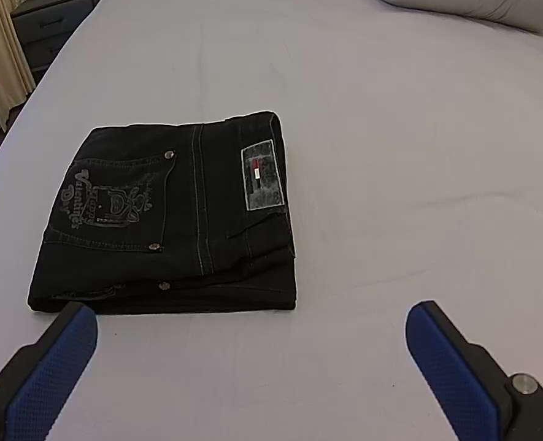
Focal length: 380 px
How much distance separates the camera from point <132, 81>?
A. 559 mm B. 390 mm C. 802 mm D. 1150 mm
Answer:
A. 559 mm
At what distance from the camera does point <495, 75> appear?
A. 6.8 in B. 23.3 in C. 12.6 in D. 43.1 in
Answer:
B. 23.3 in
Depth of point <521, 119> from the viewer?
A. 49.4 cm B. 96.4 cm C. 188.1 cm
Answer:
A. 49.4 cm
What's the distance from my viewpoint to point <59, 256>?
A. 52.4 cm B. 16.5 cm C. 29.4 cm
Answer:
C. 29.4 cm
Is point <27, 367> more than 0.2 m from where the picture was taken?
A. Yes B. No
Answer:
B. No
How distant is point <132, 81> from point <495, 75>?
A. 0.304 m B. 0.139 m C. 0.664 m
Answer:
C. 0.664 m
